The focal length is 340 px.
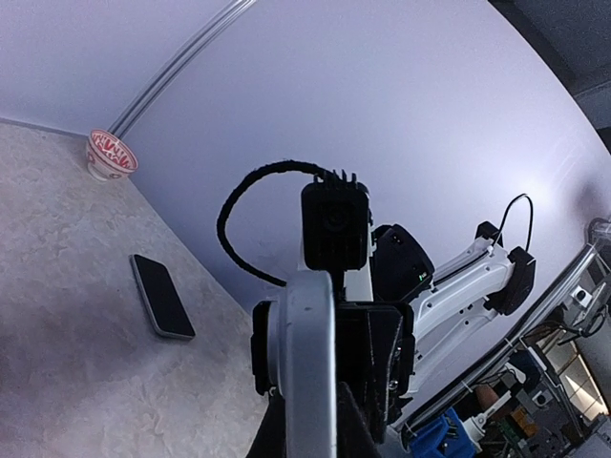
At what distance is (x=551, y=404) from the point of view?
0.649m

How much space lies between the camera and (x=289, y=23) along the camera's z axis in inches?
26.40

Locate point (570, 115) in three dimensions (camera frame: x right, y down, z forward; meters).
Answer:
(0.660, -0.285, 0.629)

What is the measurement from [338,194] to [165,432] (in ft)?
0.951

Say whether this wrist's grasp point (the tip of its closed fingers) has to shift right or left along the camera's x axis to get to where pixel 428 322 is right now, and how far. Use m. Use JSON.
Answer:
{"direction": "right", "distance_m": 0.134}

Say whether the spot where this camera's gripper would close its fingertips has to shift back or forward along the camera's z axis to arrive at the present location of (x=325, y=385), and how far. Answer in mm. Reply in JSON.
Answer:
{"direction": "back", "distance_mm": 30}

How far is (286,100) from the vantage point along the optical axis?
68.7 cm

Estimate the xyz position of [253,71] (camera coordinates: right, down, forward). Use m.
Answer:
(-0.118, -0.352, 0.688)

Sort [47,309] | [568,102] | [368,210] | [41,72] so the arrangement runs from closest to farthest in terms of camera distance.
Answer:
[368,210]
[47,309]
[41,72]
[568,102]

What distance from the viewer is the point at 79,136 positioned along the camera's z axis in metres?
0.572

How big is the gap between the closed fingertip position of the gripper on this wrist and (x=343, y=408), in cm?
2.2

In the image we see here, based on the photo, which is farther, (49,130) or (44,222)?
(49,130)

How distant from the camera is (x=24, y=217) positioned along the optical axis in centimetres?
30.9

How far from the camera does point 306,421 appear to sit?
62mm

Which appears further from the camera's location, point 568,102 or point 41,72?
point 568,102

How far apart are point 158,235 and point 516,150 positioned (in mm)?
779

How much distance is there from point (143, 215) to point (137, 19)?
1.230 ft

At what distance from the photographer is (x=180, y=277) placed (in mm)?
546

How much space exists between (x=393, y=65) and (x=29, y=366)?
786 millimetres

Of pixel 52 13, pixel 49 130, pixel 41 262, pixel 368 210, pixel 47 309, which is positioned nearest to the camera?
pixel 368 210

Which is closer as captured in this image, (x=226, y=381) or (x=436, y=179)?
(x=226, y=381)

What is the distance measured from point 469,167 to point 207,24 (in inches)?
26.44

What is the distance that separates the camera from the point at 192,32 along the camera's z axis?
0.642 m

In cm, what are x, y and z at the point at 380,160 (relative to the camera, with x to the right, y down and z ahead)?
(15.4, -14.3, 68.3)

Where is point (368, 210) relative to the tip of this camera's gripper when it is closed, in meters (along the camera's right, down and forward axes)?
(0.032, -0.061, 0.086)

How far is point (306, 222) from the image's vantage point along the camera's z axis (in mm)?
177

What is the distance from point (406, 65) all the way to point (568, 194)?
1.650 ft
